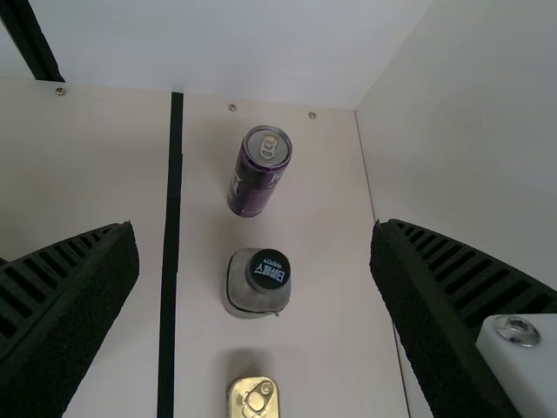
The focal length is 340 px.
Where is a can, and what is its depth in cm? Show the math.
Pixel: (265, 150)
Opposite edges: (235, 164), (279, 179)
Apparent size = √((279 − 235)² + (179 − 164)²) = 46 px
Physical size ≈ 5.3 cm
Depth = focal length × physical size / apparent size = 340 × 5.3 / 46 = 39.2 cm
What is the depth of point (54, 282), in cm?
7.6
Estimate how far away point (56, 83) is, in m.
0.507
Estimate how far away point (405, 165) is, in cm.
48.9
